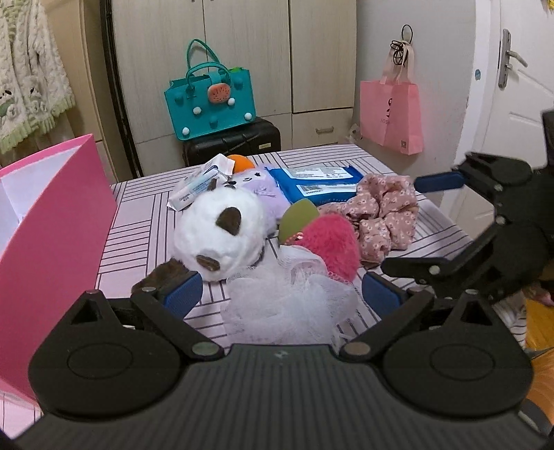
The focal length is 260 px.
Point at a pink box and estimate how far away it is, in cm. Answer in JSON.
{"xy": [58, 207], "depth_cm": 15.9}
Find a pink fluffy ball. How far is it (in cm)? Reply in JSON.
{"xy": [329, 236], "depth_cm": 19.0}
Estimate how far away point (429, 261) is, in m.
0.153
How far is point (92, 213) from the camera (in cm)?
22.9
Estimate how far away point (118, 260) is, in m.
0.232
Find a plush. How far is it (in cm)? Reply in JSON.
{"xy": [220, 235], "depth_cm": 17.8}
